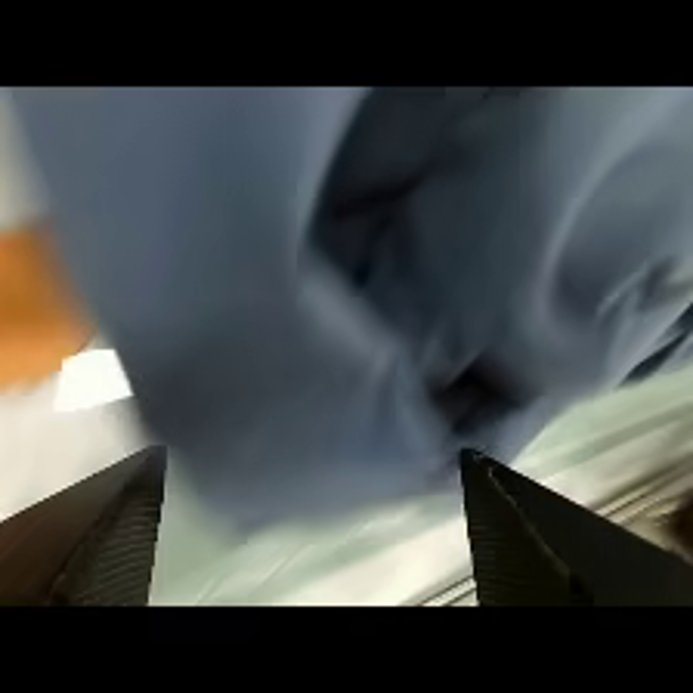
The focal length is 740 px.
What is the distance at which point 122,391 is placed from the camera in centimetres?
19.9

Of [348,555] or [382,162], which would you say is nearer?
[382,162]

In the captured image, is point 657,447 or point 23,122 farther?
point 657,447

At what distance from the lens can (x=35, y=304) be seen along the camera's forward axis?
0.562 ft

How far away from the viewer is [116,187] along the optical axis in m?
0.171

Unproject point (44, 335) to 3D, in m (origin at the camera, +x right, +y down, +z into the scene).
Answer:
(-0.066, -0.005, 0.177)

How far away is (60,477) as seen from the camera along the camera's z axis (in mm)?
200

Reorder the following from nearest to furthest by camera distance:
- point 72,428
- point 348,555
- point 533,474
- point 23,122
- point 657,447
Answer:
point 23,122, point 72,428, point 348,555, point 533,474, point 657,447

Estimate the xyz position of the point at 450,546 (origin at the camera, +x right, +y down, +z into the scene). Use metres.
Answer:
(0.064, 0.095, 0.375)

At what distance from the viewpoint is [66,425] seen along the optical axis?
193 millimetres

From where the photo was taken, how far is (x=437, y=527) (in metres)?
0.357

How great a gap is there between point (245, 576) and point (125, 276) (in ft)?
0.456

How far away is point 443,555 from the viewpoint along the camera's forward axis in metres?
0.376

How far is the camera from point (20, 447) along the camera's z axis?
0.614 feet

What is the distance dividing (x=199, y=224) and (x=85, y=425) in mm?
61

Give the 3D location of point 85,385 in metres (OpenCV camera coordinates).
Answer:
(-0.061, 0.007, 0.191)

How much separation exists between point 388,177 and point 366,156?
1.2 cm

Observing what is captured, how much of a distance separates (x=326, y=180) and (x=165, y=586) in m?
0.143

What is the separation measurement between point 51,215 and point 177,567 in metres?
0.133

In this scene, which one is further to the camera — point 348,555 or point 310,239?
point 348,555

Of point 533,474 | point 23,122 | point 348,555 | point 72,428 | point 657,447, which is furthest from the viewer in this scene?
point 657,447

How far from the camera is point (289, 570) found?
11.52 inches

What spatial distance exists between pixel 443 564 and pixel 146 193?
271 mm
